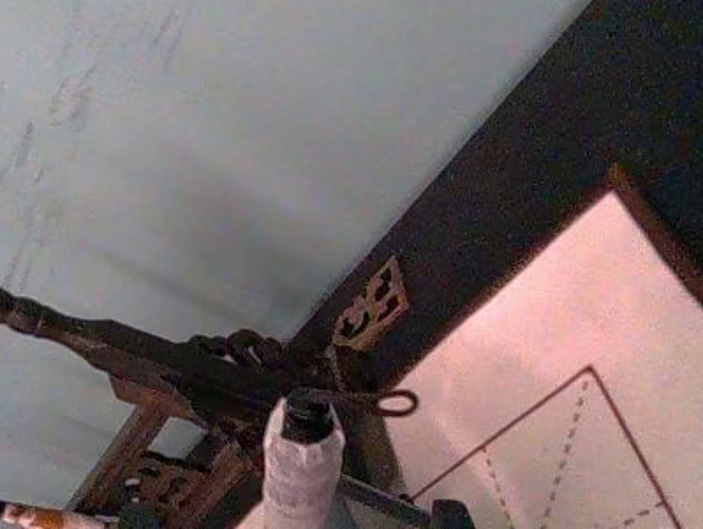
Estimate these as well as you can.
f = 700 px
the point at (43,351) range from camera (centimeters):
39.6
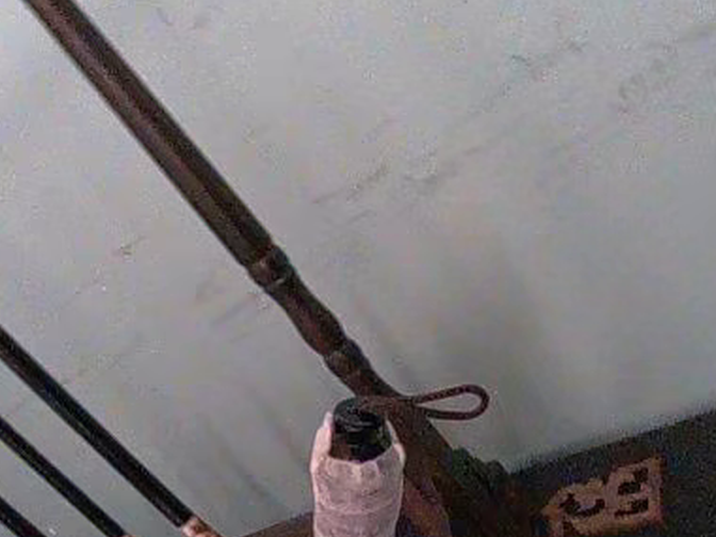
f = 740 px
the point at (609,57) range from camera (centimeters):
28.9
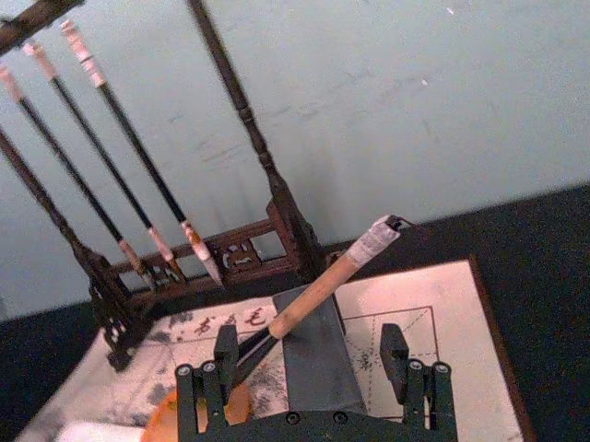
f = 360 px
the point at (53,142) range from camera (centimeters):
33.4
